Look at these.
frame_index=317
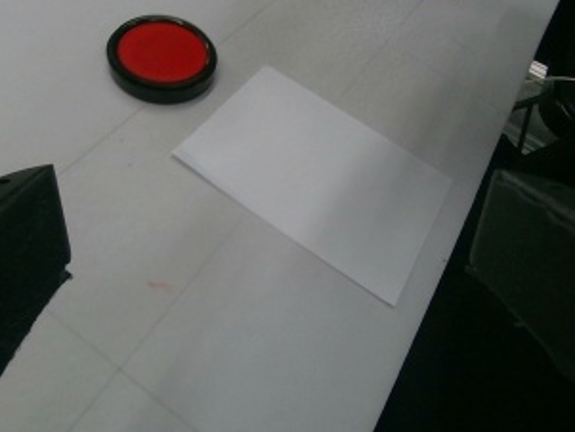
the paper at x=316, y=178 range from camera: 25.3 cm.
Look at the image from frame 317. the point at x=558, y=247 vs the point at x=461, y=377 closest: The point at x=558, y=247.
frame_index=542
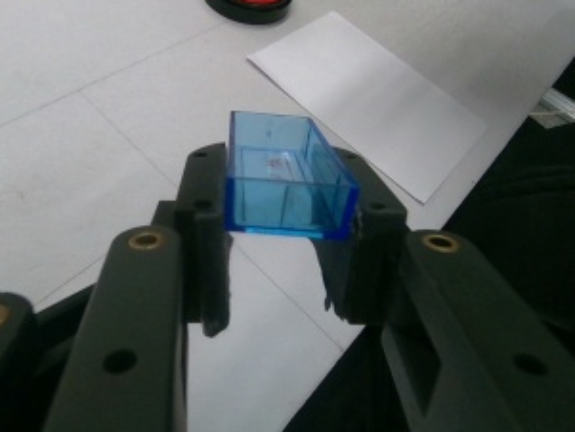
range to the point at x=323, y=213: 9.2 cm.
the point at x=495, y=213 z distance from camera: 27.7 cm.
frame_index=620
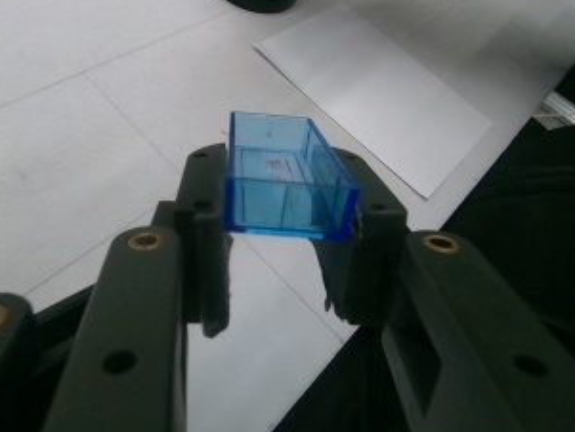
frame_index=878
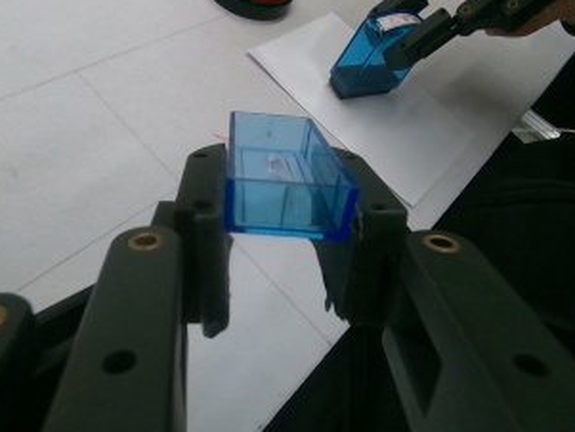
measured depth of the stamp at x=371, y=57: 26.8 cm.
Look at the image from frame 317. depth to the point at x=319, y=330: 20.8 cm.
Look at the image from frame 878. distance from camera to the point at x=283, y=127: 13.5 cm.
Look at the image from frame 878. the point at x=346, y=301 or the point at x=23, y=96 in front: The point at x=346, y=301.
